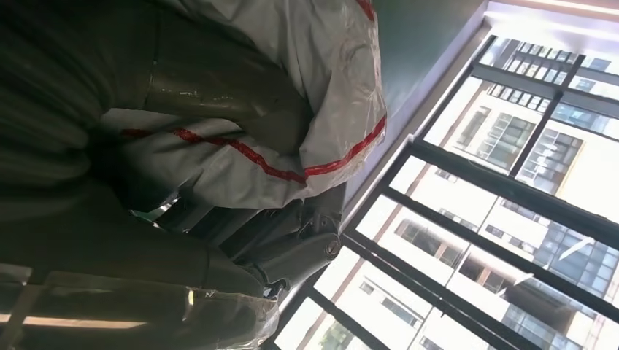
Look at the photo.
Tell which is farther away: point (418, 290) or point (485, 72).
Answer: Point (485, 72).
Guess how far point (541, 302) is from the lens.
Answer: 2.40 m.
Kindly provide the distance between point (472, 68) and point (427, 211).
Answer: 1.75 m.
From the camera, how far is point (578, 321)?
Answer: 2.27 m.
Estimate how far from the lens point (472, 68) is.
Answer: 3.41 m.
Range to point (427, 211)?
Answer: 2.88 m.
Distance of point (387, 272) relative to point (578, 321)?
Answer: 1.38 m.
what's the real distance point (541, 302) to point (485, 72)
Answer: 2.32 m.
